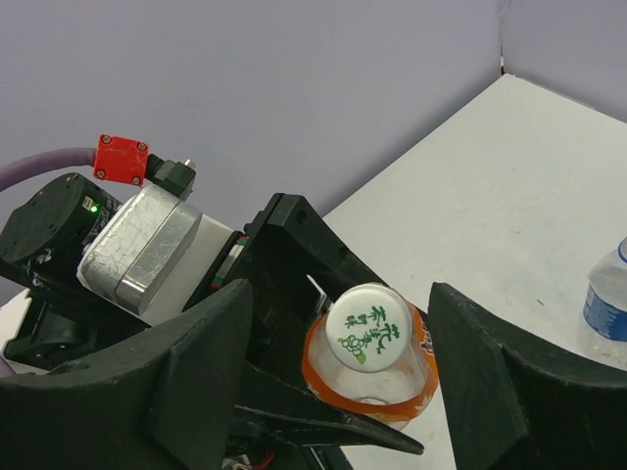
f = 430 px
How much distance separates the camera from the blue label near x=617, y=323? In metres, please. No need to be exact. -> Around 0.46 metres.
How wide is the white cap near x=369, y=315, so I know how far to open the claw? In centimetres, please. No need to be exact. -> My estimate is 3 centimetres.
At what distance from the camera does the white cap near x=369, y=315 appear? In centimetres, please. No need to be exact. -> Estimated at 15 centimetres.
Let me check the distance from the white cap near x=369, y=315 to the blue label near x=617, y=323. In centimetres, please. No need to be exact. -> About 42 centimetres.
